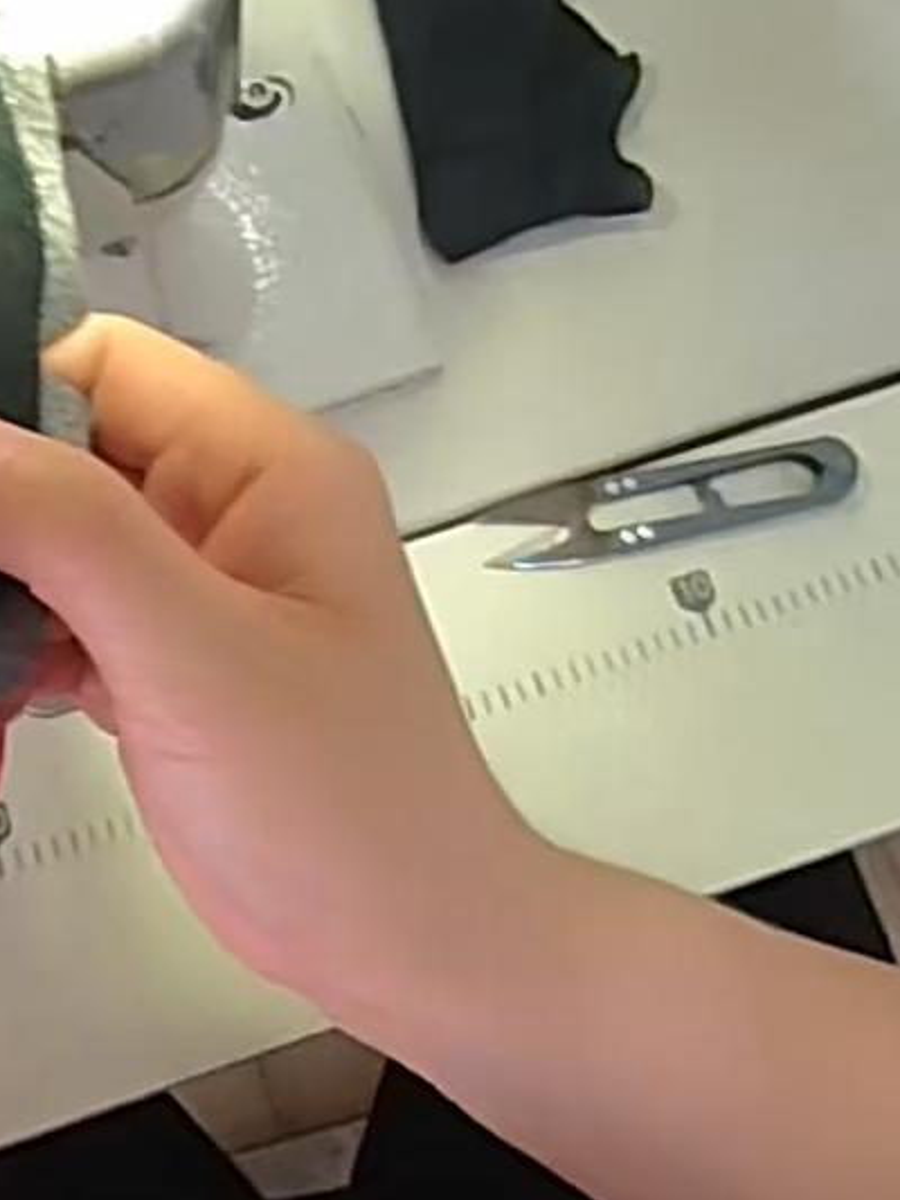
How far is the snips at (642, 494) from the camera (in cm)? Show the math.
Endpoints: (487, 561), (859, 480)
Physical size ≈ 10.4 cm
Size in pixels = √((859 - 487)² + (561 - 480)²) = 381 px
Focal length ≈ 1470 px
Depth = focal length · physical size / size in pixels = 1470 · 10.4 / 381 = 40.1 cm
